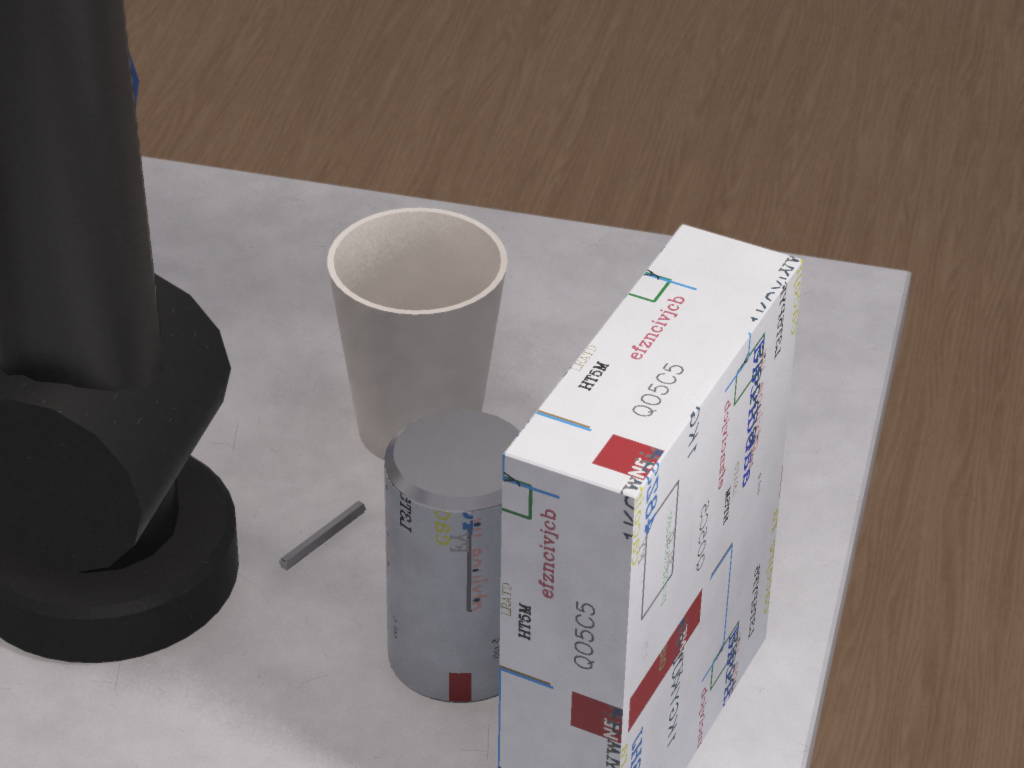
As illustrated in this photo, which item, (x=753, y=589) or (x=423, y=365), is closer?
(x=753, y=589)

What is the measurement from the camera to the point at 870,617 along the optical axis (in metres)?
2.346

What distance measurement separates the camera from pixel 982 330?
2657 mm

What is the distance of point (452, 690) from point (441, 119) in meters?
1.745

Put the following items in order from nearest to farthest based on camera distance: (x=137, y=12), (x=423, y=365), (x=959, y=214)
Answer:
1. (x=423, y=365)
2. (x=959, y=214)
3. (x=137, y=12)

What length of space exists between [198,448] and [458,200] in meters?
1.454

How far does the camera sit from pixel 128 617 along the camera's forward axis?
1.242 metres

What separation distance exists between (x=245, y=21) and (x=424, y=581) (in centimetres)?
195.6

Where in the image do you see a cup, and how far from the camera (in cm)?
(415, 344), 130.8 cm

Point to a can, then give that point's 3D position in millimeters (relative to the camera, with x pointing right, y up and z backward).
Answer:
(445,553), at (-28, -72, -1183)

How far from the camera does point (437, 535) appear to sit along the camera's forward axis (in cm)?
117.7

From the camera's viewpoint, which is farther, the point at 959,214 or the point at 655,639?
the point at 959,214

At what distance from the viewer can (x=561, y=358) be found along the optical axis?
1439mm

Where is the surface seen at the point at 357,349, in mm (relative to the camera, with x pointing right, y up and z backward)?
(-74, 16, -1328)

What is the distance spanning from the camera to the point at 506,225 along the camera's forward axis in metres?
1.530

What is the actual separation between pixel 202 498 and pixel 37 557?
0.308ft

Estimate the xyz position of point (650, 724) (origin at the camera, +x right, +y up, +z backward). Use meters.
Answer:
(0.057, -0.139, -1.139)

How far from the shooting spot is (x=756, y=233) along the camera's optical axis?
277.5 cm

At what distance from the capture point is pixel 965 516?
2448 mm
